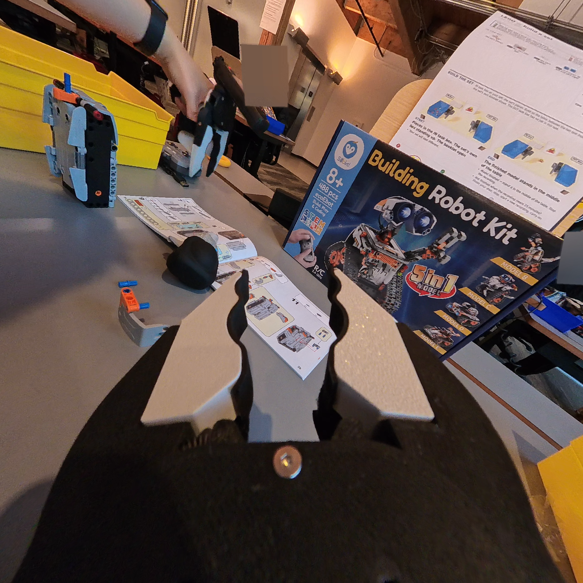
Operator: i need the depth for the partly built grey-and-black model at (85, 148)
Robot: 0.268 metres
Operator: What is the distance between the spot at pixel (370, 160) and the partly built grey-and-black model at (85, 148), measured point to point?
Robot: 0.343 metres
Operator: Which of these two is further from the camera: the printed sheet at (504, 110), the spot at pixel (202, 104)?
Robot: the spot at pixel (202, 104)
Operator: Camera-to-kit box at (410, 252) range?
Robot: 0.336 metres
